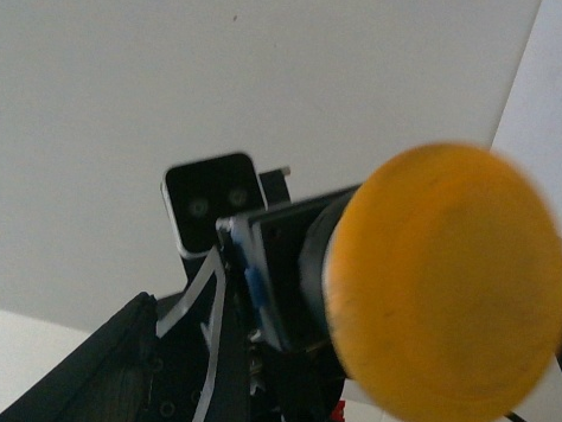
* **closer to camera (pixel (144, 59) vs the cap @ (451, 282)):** the cap @ (451, 282)
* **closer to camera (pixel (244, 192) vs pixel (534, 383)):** pixel (534, 383)
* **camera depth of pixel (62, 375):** 7.7 centimeters
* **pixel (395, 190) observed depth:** 6.5 centimeters
